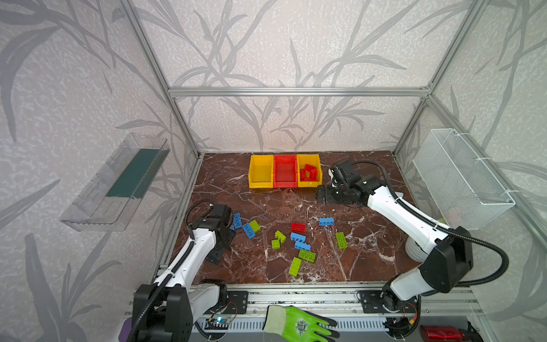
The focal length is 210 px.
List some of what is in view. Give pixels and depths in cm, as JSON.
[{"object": "red lego brick", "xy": [300, 228], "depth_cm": 92.2}, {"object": "small green lego brick", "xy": [275, 244], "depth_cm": 87.4}, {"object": "blue lego brick", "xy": [323, 221], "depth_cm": 93.2}, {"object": "blue lego brick", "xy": [298, 244], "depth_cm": 85.7}, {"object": "green lego brick", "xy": [253, 225], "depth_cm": 93.0}, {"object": "green lego brick", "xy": [342, 243], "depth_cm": 87.3}]
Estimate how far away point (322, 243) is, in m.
0.895
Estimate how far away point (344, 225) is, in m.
0.946
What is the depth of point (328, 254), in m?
0.863
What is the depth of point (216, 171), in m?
1.147
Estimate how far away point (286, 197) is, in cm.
104.1
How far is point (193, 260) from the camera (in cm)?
48.7
